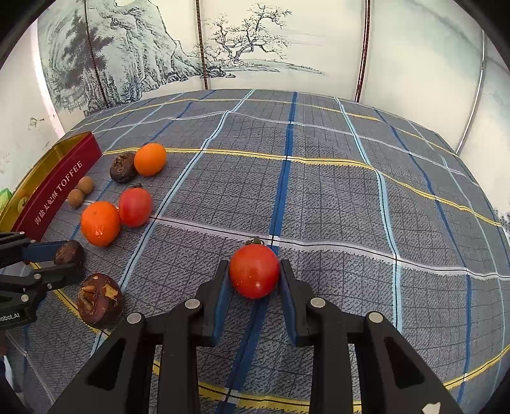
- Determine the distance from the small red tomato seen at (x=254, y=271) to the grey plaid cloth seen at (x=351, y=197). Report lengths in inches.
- 4.9 in
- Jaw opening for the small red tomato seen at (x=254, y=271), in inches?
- 1.2 in
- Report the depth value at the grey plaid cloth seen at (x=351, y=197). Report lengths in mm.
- 168 mm
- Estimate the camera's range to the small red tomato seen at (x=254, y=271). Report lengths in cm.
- 10.0 cm
